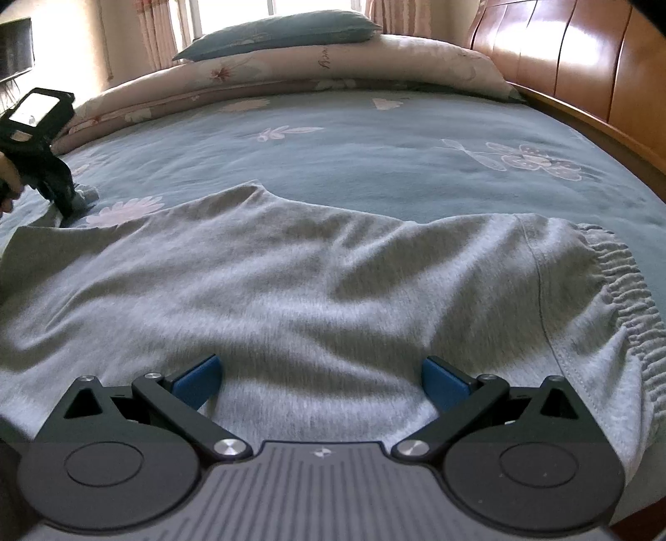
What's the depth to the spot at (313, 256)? 8.1 inches from the camera.
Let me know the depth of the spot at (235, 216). Depth: 9.7 inches.
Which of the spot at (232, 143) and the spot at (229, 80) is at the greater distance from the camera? The spot at (229, 80) is the more distant one.
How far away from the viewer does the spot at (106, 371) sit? Approximately 5.9 inches.
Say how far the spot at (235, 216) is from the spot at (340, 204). Around 3.6 inches.
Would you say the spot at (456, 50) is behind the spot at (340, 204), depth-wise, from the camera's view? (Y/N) Y
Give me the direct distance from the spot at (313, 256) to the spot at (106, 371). Estimated: 6.1 inches.
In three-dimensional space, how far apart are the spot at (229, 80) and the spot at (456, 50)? Close to 28.5 inches.
